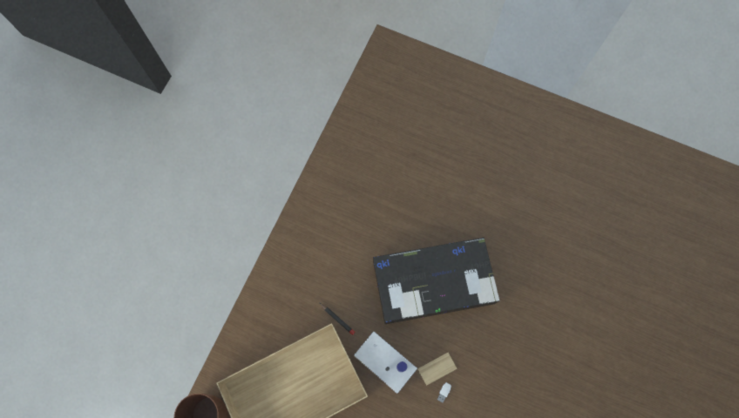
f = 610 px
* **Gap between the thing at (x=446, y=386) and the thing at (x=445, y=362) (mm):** 13 millimetres
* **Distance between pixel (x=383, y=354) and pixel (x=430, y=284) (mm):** 157 millimetres
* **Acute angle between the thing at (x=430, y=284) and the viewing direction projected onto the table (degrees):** 79 degrees
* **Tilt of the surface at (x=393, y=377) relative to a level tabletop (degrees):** 0 degrees
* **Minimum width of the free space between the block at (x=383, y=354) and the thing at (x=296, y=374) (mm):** 10 millimetres
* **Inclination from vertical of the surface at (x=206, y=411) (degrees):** 90 degrees
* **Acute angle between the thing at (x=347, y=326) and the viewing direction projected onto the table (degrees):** 49 degrees
